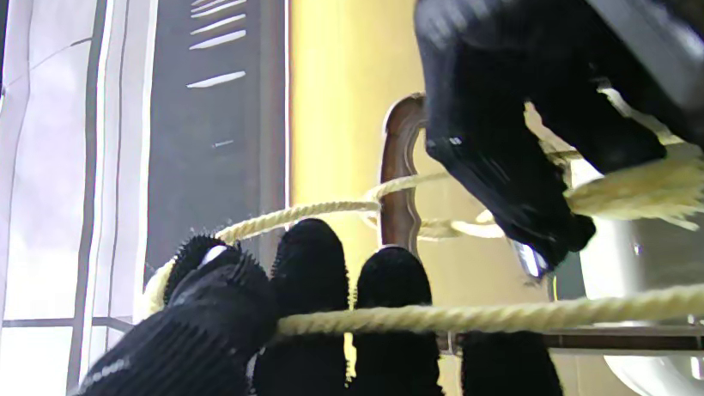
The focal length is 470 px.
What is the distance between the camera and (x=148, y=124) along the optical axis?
582 millimetres

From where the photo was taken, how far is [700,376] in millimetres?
186

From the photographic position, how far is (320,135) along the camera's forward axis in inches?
20.21

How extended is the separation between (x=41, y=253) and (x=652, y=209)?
0.68 m

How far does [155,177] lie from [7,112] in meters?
0.34

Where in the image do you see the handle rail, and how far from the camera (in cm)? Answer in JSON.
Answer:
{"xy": [610, 337], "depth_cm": 19.2}

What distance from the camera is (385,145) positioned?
247 mm

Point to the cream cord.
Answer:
(525,311)

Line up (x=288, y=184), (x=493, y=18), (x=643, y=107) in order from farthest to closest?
1. (x=288, y=184)
2. (x=643, y=107)
3. (x=493, y=18)

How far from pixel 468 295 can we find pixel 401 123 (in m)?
0.25

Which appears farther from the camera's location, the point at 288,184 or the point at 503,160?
the point at 288,184

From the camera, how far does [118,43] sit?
627mm

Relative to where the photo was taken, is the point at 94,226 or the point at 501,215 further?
the point at 94,226

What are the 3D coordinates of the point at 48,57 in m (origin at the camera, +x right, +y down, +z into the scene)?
(-0.457, -0.213, 0.669)

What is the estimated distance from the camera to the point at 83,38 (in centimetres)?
65.2

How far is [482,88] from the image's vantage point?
0.474ft

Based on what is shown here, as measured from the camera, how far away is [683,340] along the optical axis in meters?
0.18

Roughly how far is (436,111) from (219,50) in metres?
0.49

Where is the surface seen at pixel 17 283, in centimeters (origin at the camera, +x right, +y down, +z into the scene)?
(-46.8, 11.7, 59.0)
